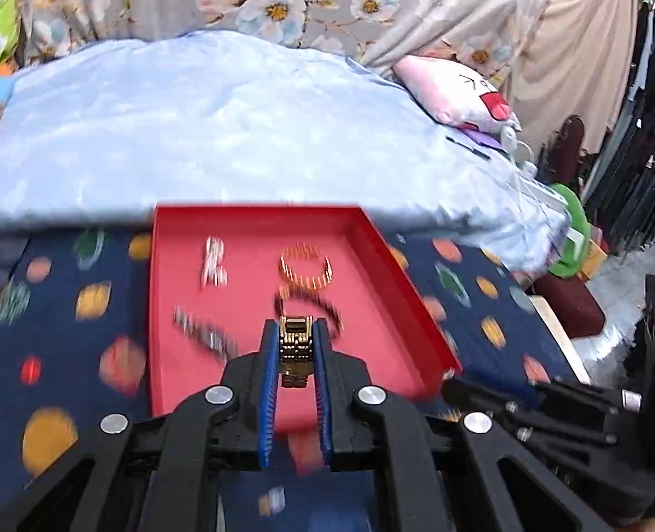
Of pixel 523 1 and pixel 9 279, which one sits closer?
pixel 9 279

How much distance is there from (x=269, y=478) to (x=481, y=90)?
1143 mm

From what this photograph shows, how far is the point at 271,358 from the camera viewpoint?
3.92 inches

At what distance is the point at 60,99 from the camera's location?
448mm

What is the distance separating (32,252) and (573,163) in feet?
5.239

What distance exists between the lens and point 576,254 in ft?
3.611

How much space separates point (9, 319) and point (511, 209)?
798 millimetres

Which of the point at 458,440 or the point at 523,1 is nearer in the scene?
the point at 458,440

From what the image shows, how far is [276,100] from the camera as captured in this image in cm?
66.9

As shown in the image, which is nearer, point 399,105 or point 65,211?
point 65,211

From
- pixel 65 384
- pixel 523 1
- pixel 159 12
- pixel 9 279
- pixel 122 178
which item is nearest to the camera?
pixel 65 384

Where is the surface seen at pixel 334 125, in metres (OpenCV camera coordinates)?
(0.017, -0.276, 0.644)

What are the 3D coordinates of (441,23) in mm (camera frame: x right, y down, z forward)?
(417, -816, 929)

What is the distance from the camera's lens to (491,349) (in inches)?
14.58

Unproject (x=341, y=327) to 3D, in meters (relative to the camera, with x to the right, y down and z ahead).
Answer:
(0.014, 0.060, 0.336)

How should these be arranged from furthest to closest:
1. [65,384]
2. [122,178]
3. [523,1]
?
[523,1]
[122,178]
[65,384]

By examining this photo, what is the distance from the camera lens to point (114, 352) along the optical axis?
245 millimetres

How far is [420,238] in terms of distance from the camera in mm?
502

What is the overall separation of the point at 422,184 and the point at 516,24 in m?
0.950

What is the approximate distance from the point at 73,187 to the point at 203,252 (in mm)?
178

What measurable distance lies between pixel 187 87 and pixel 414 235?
54.4 cm

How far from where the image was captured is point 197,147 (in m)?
0.442

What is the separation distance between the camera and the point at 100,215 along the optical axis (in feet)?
1.029
